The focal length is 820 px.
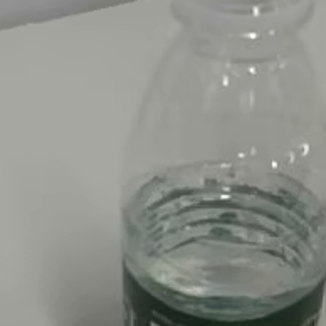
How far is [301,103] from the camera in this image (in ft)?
1.448

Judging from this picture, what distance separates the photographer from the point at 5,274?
34.0cm

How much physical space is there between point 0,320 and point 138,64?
21.2 cm

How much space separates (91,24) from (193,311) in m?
0.348

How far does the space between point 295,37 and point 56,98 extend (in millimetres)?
151

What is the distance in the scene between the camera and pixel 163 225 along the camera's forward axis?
220 millimetres

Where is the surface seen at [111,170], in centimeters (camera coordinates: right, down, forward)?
(-2.5, 0.4, 40.2)

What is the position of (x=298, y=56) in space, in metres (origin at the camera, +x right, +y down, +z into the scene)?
(0.079, -0.062, 0.485)

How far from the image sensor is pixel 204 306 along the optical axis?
0.696 feet

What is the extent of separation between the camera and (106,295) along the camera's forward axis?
330 mm

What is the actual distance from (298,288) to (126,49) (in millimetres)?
309

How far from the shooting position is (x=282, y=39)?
1.626 ft

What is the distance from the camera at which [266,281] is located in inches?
8.42

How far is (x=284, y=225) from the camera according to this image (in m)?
0.217

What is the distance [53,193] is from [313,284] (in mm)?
187

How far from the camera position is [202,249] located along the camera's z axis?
216mm

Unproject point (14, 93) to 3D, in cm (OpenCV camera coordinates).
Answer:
(-8.3, -3.9, 46.1)
